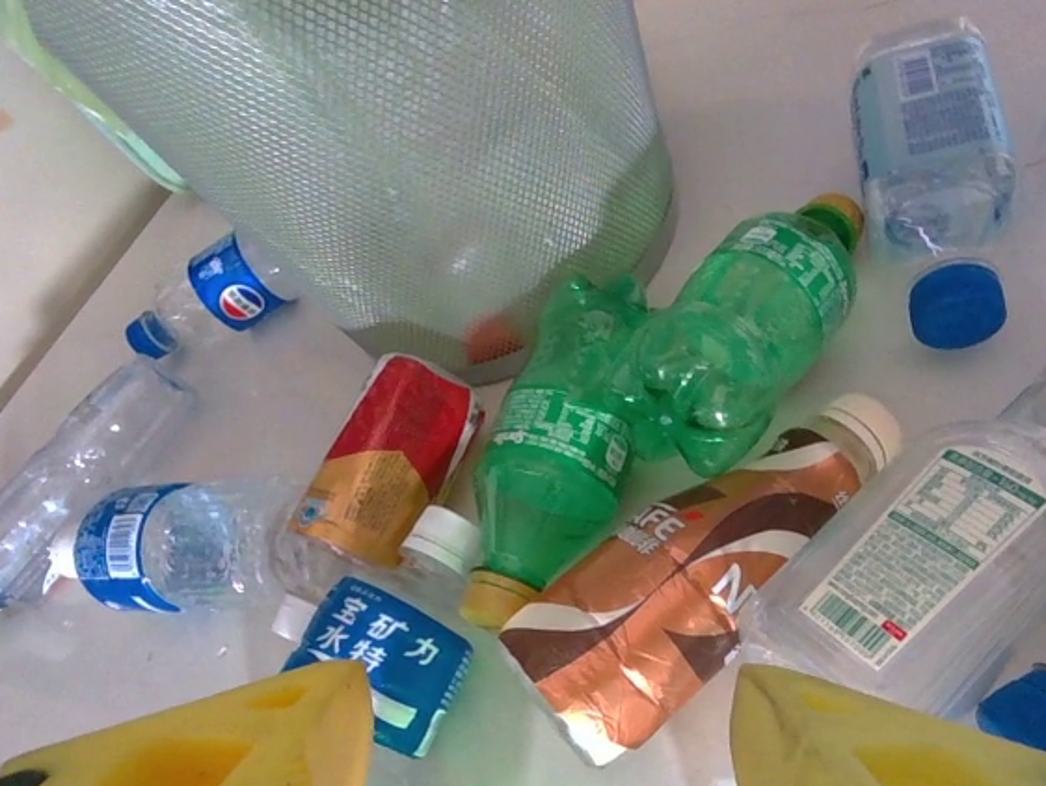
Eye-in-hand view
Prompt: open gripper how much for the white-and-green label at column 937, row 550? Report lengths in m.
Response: 0.028 m

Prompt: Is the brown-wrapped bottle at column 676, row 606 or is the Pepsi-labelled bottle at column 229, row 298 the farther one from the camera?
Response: the Pepsi-labelled bottle

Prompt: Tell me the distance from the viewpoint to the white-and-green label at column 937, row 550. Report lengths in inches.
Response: 7.9 in

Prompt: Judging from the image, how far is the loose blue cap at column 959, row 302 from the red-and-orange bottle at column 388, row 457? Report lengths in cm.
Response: 23.3 cm

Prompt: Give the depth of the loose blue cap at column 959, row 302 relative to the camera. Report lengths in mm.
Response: 272 mm

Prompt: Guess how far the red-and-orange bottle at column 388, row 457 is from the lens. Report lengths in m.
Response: 0.313 m

